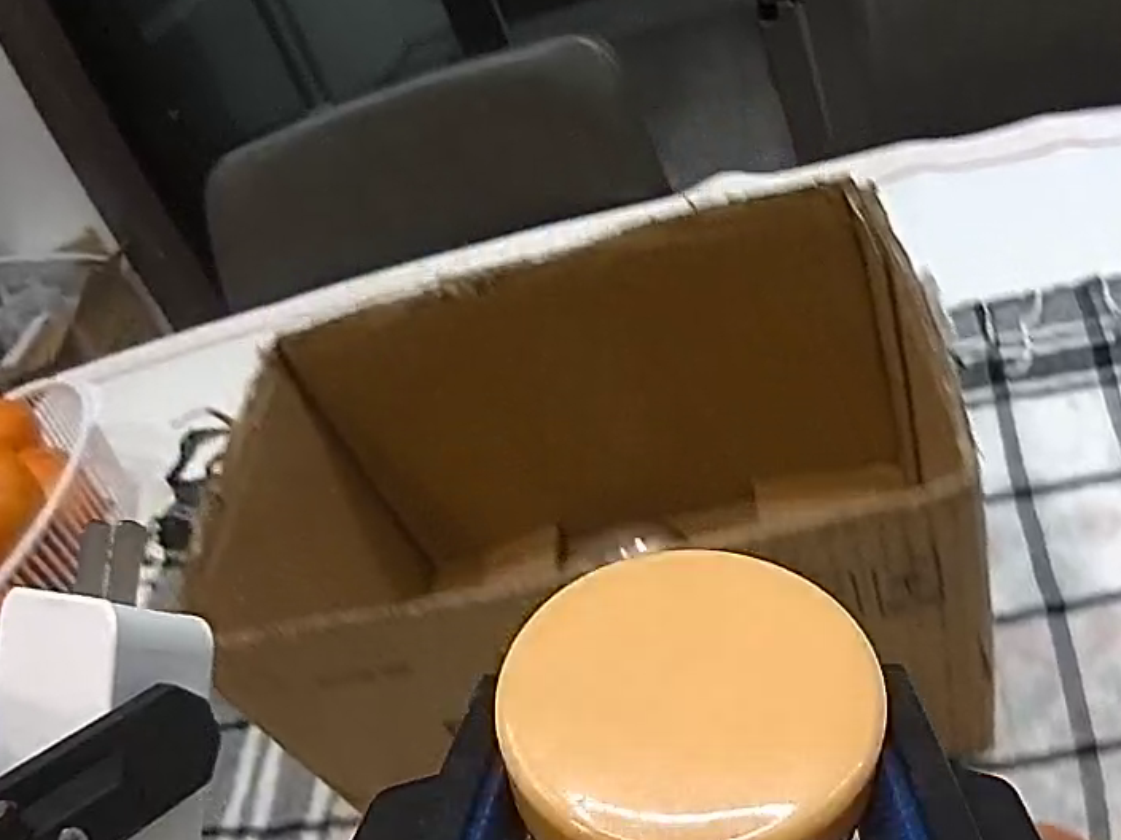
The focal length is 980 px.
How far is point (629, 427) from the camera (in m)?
0.396
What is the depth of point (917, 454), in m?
0.363
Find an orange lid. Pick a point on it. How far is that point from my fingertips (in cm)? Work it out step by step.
Where the fingertips would meet: at (695, 715), depth ≈ 12.9 cm
Orange lid: at (693, 702), depth ≈ 9.8 cm
Ahead = object depth − fingertip depth = 9.8 − 12.9 = -3.1 cm
Right of the fingertips ≈ 0.0 cm
Down from the fingertips ≈ -1.0 cm
Total distance = √(ahead² + right² + down²) = √((-3.1)² + 0.0² + (-1.0)²) = 3.3 cm
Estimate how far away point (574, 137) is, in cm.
65.6
